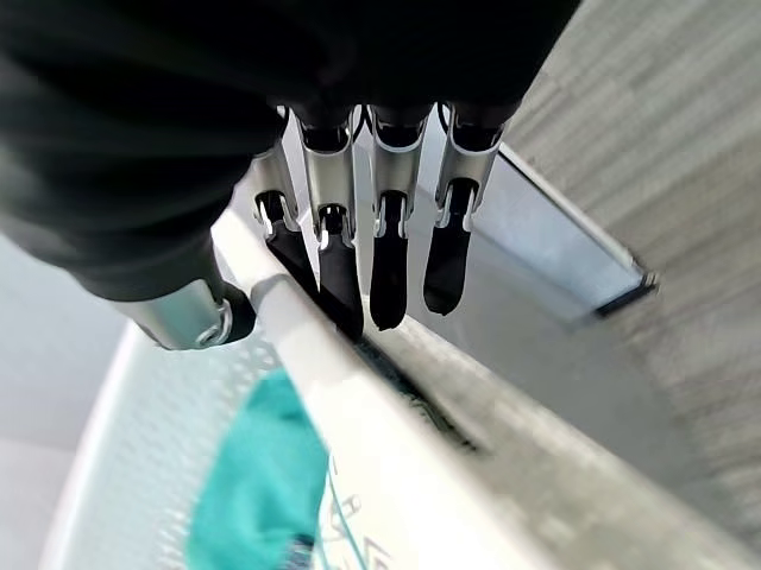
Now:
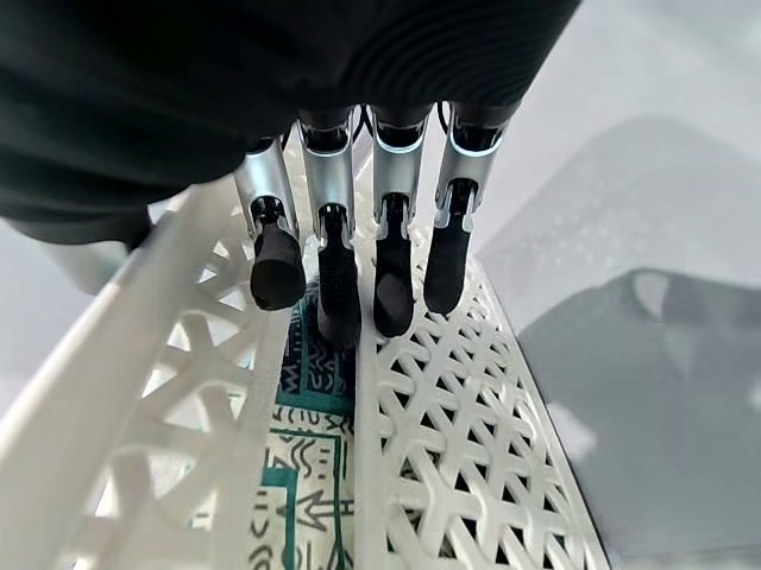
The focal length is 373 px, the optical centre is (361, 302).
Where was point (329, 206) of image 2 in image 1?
on the gripper
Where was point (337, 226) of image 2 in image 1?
on the gripper
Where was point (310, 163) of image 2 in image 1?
on the gripper
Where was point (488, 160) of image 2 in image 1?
on the gripper
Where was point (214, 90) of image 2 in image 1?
on the gripper
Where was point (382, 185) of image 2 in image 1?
on the gripper
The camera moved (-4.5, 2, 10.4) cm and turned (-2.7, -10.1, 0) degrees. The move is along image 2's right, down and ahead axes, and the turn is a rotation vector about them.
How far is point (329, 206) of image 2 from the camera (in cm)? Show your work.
In image 1: it moves with the camera, so can't triangulate
Depth by eye: about 11.6 cm
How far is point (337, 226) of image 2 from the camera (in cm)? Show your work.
In image 1: it moves with the camera, so can't triangulate
Depth by eye: about 11.7 cm
